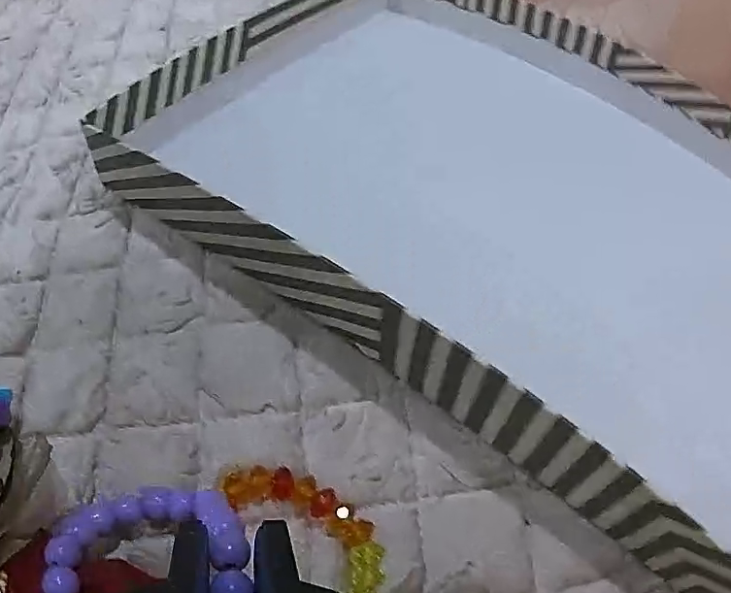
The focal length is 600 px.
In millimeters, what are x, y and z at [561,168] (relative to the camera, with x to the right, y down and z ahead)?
(92, -60, 264)

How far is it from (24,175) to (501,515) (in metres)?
0.252

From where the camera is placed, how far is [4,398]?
15.8 cm

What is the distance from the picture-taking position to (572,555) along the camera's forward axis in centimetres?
15.9

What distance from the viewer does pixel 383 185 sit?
0.805 ft

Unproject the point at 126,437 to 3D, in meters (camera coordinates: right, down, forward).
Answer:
(-0.073, 0.043, 0.170)

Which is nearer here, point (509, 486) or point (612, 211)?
point (509, 486)

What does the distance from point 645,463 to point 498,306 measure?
0.074 m

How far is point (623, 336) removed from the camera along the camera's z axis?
20.8 centimetres

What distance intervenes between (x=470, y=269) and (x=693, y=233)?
0.395ft

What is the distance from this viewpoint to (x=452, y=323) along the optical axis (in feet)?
0.672

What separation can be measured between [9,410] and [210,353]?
0.071m

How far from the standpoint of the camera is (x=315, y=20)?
30.7cm

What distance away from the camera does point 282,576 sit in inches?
3.46

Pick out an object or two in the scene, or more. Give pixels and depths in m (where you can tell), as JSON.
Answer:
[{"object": "striped box", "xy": [291, 273], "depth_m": 0.186}, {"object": "orange bead bracelet", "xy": [299, 491]}, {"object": "purple bead bracelet", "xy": [115, 520]}]

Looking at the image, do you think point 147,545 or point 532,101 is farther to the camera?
point 532,101

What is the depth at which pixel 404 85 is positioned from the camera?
296 millimetres

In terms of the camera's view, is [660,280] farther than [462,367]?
Yes
